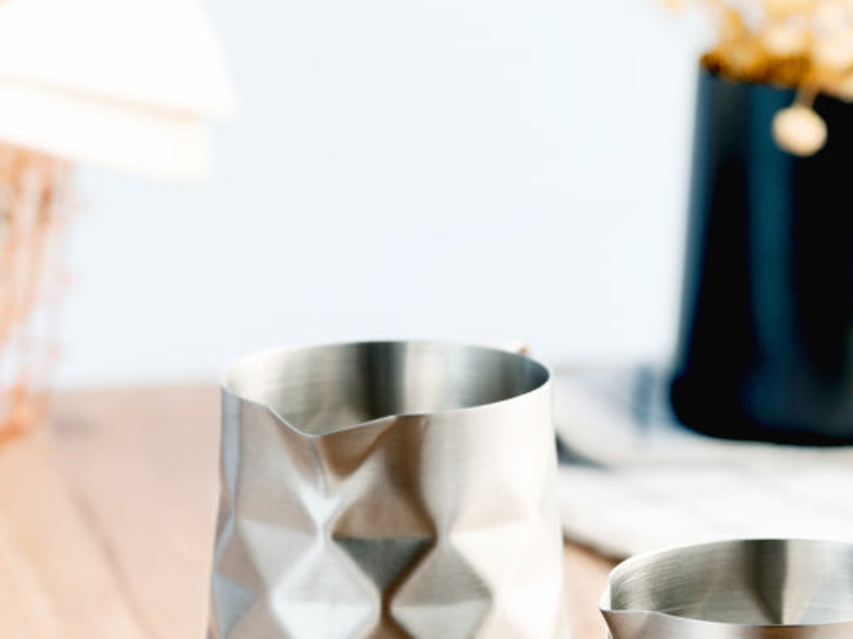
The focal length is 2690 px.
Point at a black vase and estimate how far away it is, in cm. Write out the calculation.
Pixel: (820, 272)
Edge pixels: (820, 441), (824, 96)
Apparent span = √((824 - 820)² + (441 - 96)²) = 345 px
Actual span ≈ 12.3 cm
Distance = focal length · actual span / apparent span = 2690 · 12.3 / 345 = 95.9 cm
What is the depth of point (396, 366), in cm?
66.4
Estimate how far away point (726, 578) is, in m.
0.612
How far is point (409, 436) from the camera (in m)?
0.592
